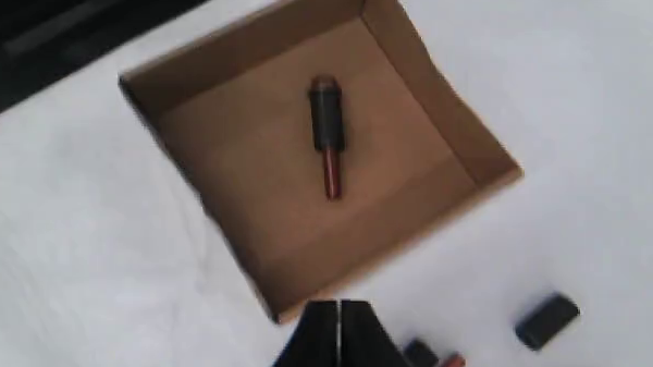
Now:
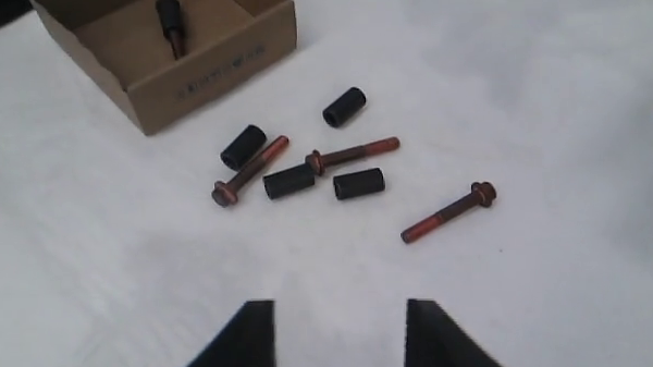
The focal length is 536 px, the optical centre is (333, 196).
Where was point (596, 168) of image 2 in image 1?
out of view
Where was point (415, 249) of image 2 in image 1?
out of view
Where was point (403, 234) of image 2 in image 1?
out of view
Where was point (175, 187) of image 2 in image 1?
out of view
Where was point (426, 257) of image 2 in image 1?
out of view
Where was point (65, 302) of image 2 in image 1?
out of view
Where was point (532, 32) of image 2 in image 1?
out of view
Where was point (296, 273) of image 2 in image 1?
out of view
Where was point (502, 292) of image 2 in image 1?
out of view
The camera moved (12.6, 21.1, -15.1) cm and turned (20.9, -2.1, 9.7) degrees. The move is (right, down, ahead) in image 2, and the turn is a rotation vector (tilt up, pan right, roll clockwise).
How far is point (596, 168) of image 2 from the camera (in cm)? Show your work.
Match in image 1: out of view, so can't triangulate
Depth ≈ 39.7 cm
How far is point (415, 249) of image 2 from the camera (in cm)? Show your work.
Match in image 1: out of view, so can't triangulate
Depth ≈ 36.1 cm
